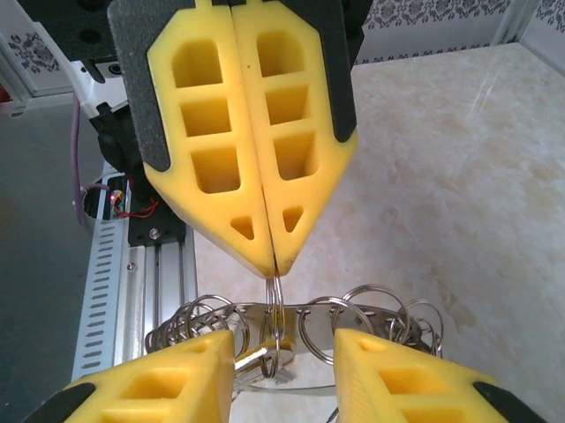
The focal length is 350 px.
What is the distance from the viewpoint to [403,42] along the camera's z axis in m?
0.75

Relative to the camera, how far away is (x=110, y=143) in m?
0.38

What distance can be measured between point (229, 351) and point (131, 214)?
41.4 cm

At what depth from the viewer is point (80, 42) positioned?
103 mm

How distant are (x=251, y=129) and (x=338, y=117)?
2.2 centimetres

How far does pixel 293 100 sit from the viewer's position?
0.09 metres

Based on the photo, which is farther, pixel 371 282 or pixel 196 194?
pixel 371 282

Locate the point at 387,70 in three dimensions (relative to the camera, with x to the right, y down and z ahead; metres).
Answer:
(0.205, -0.282, 0.673)

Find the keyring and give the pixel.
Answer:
(276, 298)

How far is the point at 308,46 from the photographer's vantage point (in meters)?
0.08

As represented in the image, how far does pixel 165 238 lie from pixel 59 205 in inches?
6.86

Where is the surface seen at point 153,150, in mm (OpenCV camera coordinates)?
(-30, -15, 79)

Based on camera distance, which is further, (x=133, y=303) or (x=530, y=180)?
(x=530, y=180)

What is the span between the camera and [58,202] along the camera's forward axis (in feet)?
1.58

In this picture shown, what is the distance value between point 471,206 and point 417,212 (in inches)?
2.99

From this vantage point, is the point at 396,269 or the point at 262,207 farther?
the point at 396,269

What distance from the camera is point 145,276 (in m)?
0.41

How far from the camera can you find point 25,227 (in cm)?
45.6
